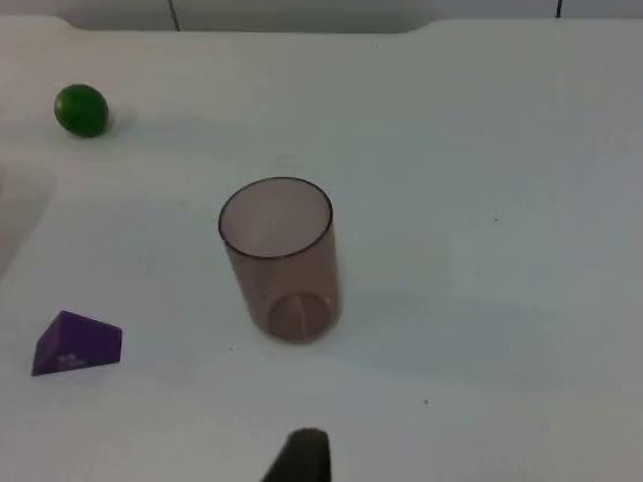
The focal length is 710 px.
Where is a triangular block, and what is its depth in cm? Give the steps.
Pixel: (77, 344)
Endpoints: (70, 312), (79, 368)
Size in the image = sqrt((79 - 70)^2 + (368 - 312)^2) = 57 px
True size: about 3.8 cm
Distance from the camera = focal length * true size / size in the image = 710 * 3.8 / 57 = 47.3 cm
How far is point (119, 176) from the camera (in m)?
0.608
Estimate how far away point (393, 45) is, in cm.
71.0
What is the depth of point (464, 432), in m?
0.430
